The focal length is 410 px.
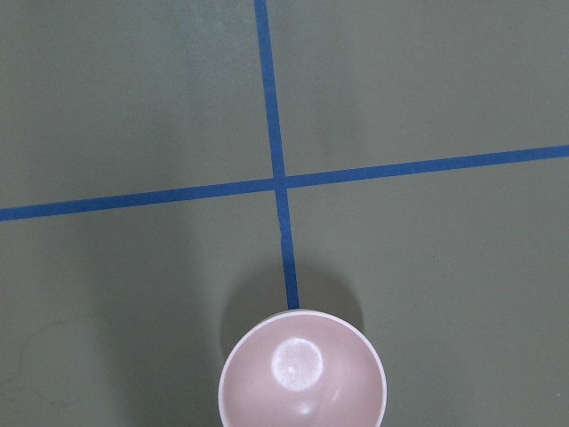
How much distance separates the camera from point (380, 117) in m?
0.354

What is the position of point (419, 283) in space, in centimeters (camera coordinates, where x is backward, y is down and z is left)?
(-36.0, 6.3, -11.8)

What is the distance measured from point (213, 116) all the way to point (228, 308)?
162mm

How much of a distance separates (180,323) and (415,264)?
8.21 inches

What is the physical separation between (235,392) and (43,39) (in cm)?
32.0

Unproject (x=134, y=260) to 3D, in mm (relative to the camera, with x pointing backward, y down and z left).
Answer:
(-343, 40, 125)

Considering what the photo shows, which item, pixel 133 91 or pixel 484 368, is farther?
pixel 484 368

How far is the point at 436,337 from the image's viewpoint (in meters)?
0.363

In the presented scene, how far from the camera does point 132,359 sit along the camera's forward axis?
1.131 feet

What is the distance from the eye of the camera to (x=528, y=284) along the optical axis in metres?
0.367

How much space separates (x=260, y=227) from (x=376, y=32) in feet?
0.637

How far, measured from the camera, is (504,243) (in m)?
0.364

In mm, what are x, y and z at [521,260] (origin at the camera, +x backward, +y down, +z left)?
(-366, 43, -211)

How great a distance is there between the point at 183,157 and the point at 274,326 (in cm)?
15.6

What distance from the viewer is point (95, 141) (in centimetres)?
33.8

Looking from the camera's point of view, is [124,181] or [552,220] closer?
[124,181]

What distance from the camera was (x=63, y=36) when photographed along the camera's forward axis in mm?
334

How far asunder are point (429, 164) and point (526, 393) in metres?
0.226

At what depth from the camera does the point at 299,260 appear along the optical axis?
1.158 feet

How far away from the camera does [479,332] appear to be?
36.5cm
